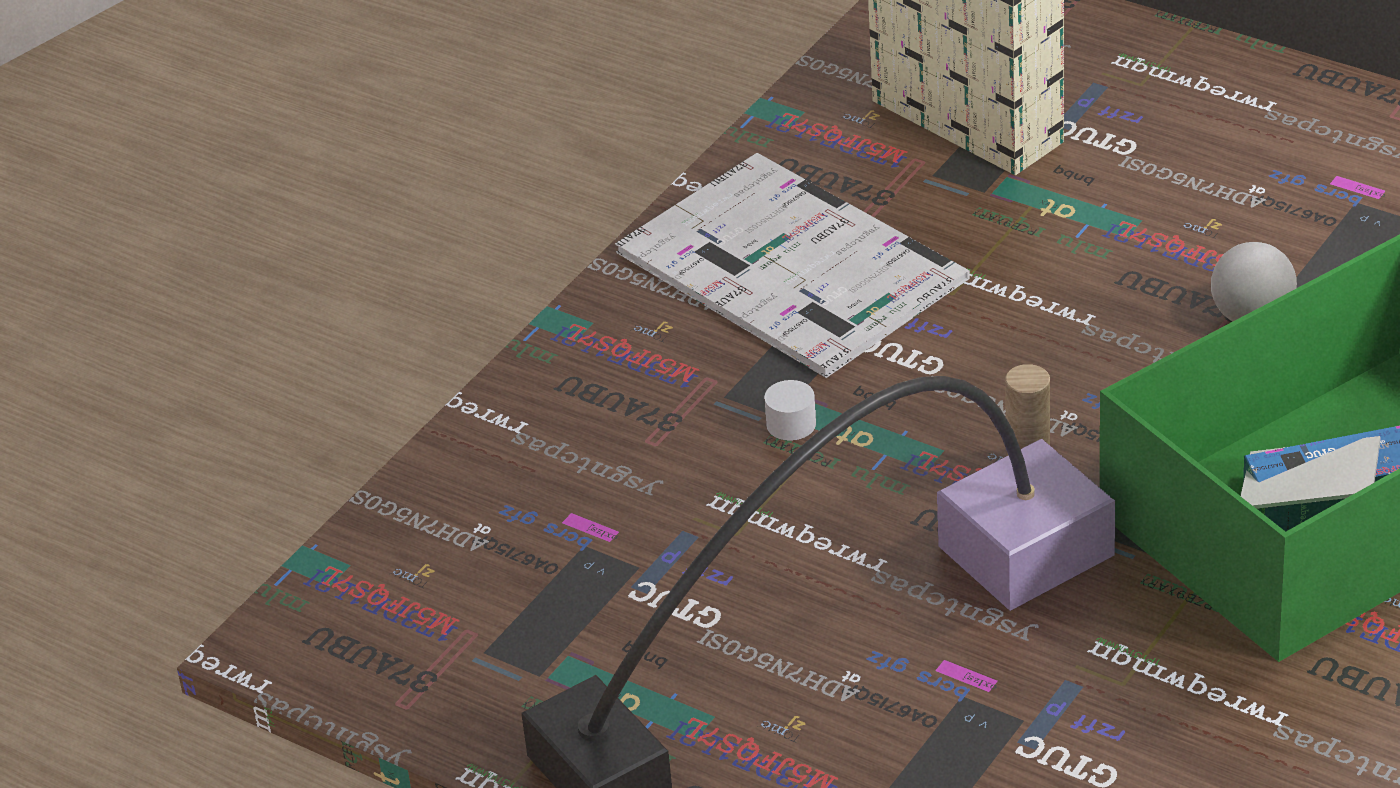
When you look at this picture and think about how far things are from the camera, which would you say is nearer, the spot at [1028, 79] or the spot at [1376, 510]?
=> the spot at [1376, 510]
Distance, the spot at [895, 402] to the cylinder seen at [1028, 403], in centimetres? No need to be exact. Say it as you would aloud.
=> fifteen centimetres
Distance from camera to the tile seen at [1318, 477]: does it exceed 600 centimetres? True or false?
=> false
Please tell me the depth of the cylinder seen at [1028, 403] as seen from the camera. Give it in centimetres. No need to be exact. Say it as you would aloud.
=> two hundred sixty-seven centimetres
